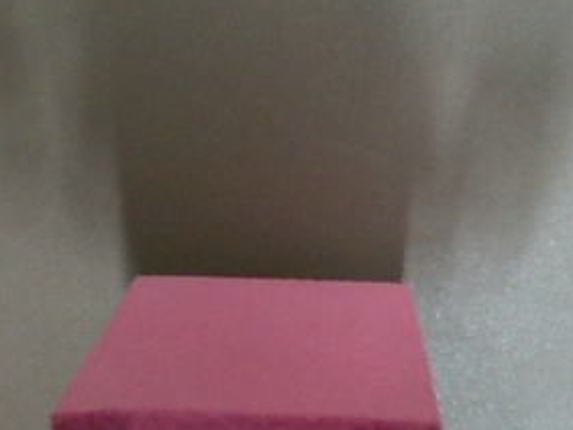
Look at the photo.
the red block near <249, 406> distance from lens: 11.9 centimetres
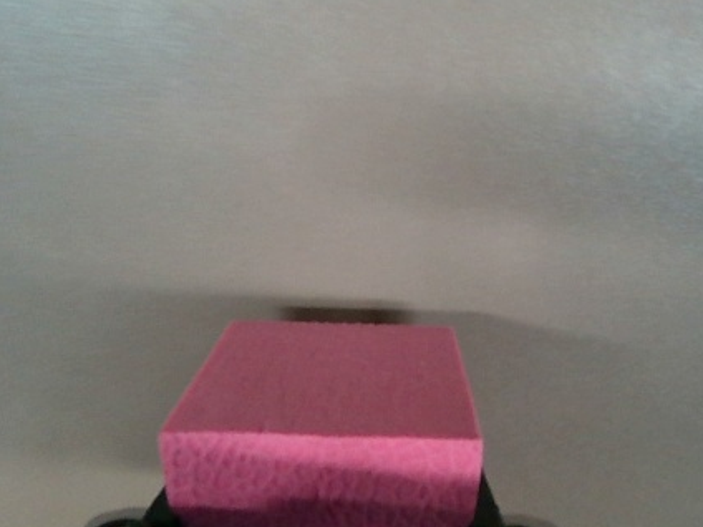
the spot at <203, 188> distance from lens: 18.8 centimetres
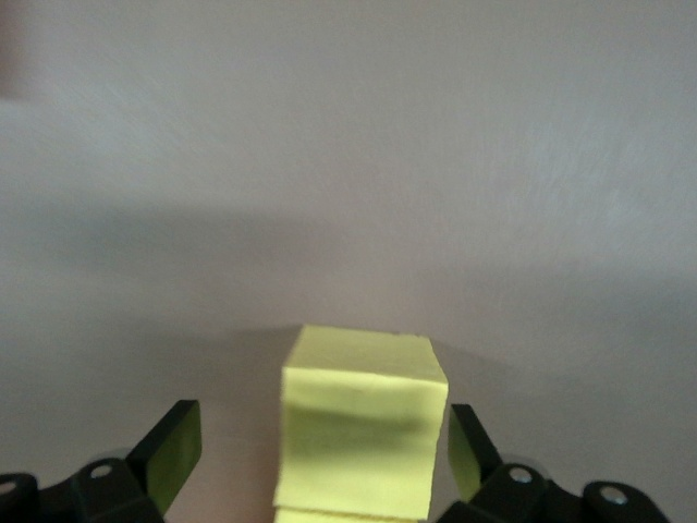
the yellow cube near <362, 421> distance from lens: 16.0 centimetres
